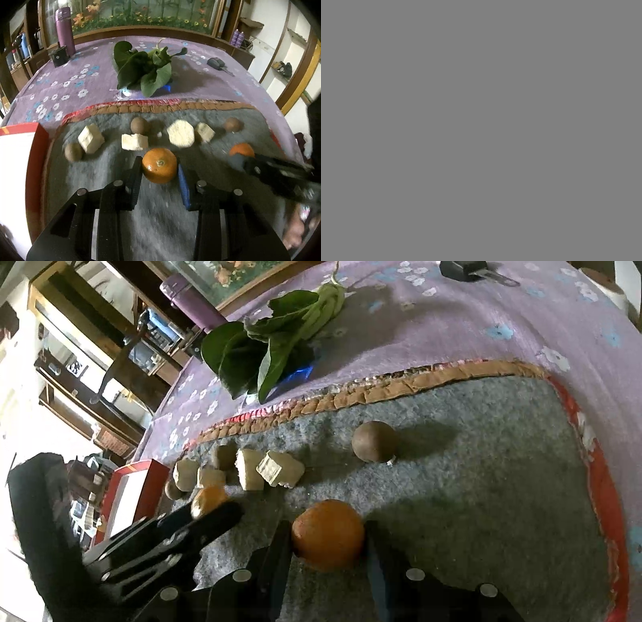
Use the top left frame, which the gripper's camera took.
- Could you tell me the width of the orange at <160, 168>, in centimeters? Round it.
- 3 cm
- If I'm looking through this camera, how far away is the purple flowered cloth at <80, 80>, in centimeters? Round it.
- 23 cm
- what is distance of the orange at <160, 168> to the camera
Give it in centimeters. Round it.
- 10 cm
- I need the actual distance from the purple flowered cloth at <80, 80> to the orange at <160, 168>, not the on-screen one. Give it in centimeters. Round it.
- 26 cm
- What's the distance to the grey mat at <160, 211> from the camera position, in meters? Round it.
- 0.11 m
